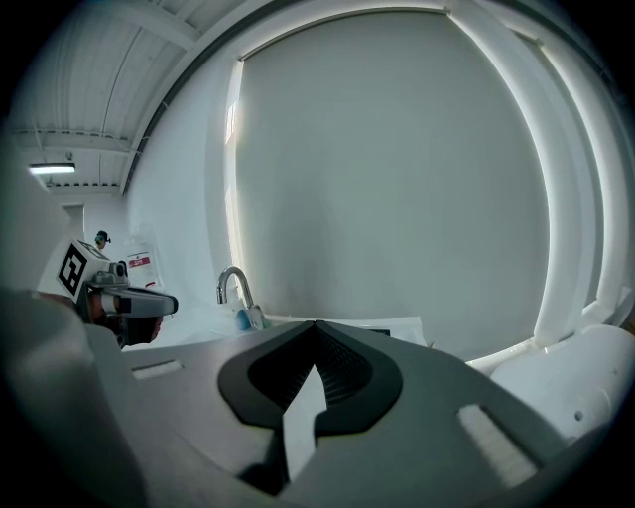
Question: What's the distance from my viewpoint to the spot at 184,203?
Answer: About 0.534 m

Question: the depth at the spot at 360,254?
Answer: About 0.527 m

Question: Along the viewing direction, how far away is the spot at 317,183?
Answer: About 0.547 m

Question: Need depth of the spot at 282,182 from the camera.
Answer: About 0.594 m

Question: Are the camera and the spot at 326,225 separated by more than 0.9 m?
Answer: No

